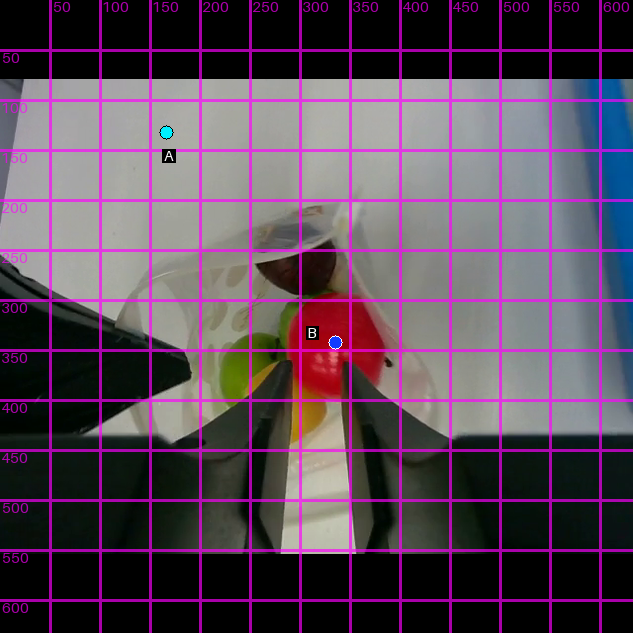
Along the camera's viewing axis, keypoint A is 19.6 inches out.
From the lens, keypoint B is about 10.2 inches away.
